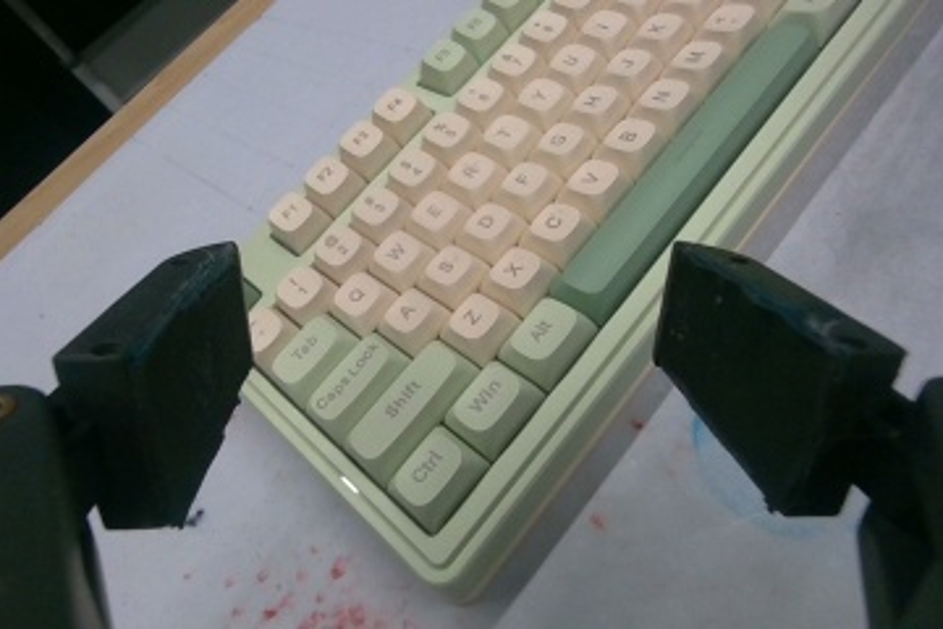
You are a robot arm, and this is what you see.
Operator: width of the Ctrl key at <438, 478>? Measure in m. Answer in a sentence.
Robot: The estimated width of the Ctrl key at <438, 478> is 0.022 meters.
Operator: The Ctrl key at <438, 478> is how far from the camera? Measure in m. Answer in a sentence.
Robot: Measured from the camera, the Ctrl key at <438, 478> is 0.140 meters away.
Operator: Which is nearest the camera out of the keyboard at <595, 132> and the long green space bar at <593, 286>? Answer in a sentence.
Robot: When the keyboard at <595, 132> and the long green space bar at <593, 286> are compared by distance to the camera, the closer is the long green space bar.
